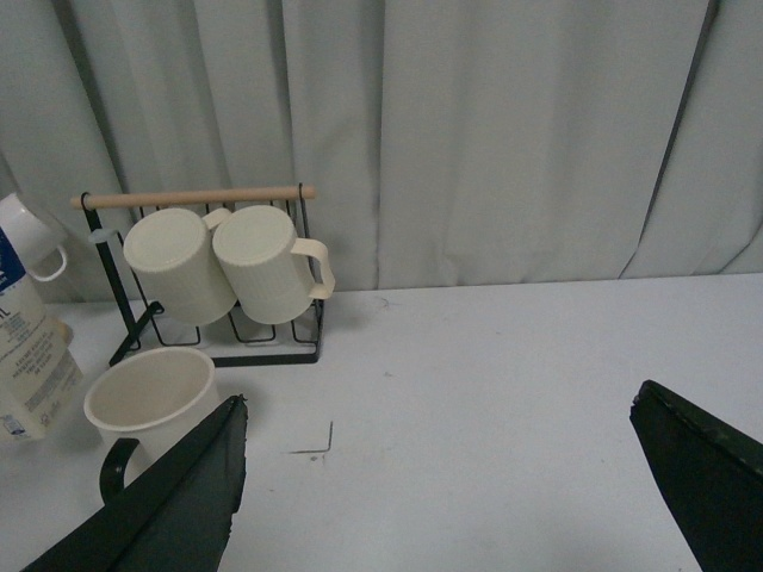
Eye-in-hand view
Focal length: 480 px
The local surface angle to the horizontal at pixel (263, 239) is 27 deg.
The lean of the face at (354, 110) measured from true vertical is 4 deg.
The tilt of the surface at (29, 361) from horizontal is 87 deg.
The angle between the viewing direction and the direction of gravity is 60 deg.
